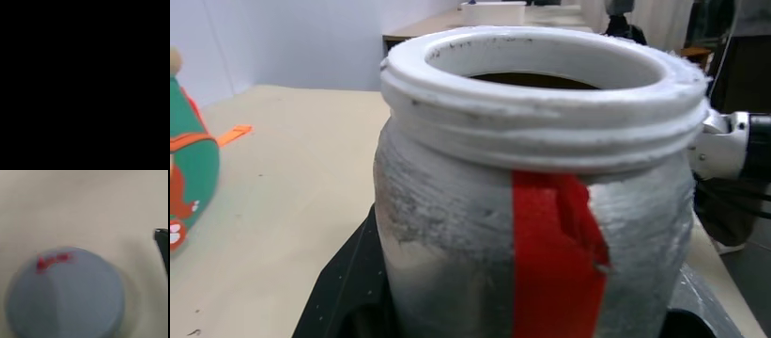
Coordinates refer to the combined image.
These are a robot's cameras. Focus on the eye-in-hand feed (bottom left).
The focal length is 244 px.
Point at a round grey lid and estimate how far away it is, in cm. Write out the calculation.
Pixel: (66, 302)
Endpoints: (6, 297), (124, 313)
Span in pixels = √((124 − 6)² + (313 − 297)²) = 119 px
Physical span ≈ 4.7 cm
Distance from the camera = focal length × physical span ÷ span in pixels = 244 × 4.7 ÷ 119 = 9.6 cm
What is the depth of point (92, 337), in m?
0.085
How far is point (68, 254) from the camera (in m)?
0.111
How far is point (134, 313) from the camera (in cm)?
9.7
